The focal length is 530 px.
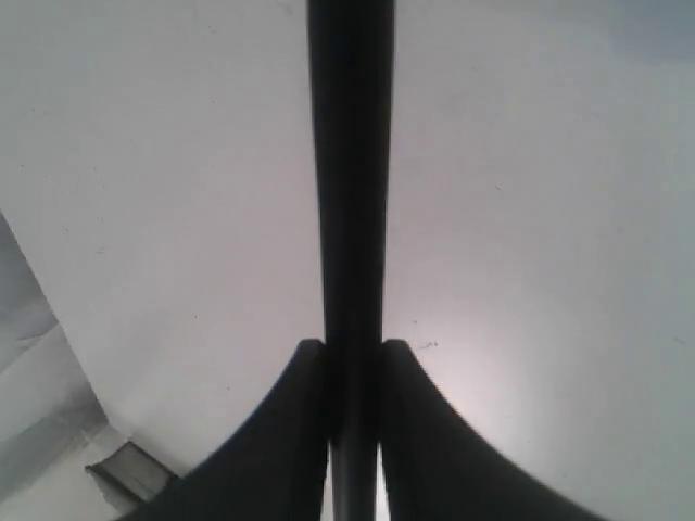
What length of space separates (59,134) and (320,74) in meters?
0.369

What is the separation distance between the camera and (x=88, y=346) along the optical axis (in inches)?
26.78

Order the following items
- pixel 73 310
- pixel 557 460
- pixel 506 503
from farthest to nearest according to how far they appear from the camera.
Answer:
1. pixel 73 310
2. pixel 557 460
3. pixel 506 503

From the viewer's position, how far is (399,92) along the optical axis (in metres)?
0.207

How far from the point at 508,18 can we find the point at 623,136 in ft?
0.171

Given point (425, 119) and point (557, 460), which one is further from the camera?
point (557, 460)

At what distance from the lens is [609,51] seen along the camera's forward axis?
0.159 meters

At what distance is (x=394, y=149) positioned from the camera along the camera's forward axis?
8.84 inches

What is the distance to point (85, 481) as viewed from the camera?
1.024 m

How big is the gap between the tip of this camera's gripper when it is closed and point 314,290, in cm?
20.2

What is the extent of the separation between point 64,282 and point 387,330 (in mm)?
430

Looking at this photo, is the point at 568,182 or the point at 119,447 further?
the point at 119,447

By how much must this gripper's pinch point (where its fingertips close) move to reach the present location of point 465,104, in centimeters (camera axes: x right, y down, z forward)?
(4.2, -8.0, 7.5)

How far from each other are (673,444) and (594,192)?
128 millimetres

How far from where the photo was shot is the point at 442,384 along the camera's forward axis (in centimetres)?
30.4

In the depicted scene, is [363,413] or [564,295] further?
[564,295]

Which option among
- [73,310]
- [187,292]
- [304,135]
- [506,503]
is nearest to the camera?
[506,503]

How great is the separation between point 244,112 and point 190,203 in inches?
3.98

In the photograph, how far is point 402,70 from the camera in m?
0.200

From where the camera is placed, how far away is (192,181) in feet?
1.066

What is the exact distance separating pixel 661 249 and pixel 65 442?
101.0 centimetres

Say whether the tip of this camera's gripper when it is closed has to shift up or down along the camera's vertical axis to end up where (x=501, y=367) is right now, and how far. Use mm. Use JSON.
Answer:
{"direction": "down", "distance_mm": 34}

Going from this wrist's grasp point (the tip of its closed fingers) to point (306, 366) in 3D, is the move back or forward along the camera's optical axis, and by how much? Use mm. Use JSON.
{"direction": "back", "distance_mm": 19}

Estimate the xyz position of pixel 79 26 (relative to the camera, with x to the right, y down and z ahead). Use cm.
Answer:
(-14.5, -11.4, 29.4)

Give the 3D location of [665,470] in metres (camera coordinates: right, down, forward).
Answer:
(0.145, 0.107, 0.246)

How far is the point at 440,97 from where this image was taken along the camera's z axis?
0.198 metres

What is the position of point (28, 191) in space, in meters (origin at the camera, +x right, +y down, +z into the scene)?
(-0.285, -0.040, 0.486)
